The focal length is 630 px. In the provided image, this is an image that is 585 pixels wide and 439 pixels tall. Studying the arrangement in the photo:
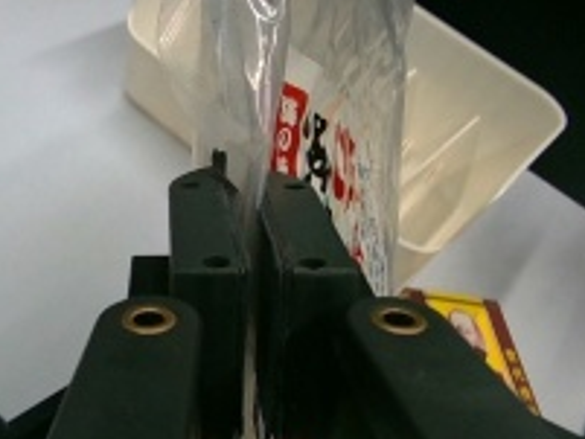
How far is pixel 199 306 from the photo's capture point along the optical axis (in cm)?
8.1

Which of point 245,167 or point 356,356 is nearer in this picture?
point 356,356

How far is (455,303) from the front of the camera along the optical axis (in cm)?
35.5

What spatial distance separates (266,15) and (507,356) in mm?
284

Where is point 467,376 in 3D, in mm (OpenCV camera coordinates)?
(18, 16, 68)

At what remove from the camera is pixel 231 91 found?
0.10 meters

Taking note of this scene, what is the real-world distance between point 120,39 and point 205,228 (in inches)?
15.45

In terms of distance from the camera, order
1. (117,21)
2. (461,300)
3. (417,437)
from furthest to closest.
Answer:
(117,21) > (461,300) > (417,437)

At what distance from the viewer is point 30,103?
366mm

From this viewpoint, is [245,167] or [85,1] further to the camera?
[85,1]

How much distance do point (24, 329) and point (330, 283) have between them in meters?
0.23

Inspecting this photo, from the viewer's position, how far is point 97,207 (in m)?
0.33

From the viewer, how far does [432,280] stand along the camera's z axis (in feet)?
1.31

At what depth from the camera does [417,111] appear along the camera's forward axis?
0.43 metres

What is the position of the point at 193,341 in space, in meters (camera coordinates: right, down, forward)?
(-0.011, 0.014, 0.070)

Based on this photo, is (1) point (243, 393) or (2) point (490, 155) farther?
(2) point (490, 155)

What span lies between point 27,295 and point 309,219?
22.7 centimetres

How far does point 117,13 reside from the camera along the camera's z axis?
464 millimetres

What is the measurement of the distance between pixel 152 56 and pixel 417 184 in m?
0.18

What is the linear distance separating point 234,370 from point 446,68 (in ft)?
1.20

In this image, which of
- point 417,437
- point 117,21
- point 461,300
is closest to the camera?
point 417,437

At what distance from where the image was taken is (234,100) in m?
0.10

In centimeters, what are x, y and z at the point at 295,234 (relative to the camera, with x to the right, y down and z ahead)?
(0.0, 0.2, 9.0)
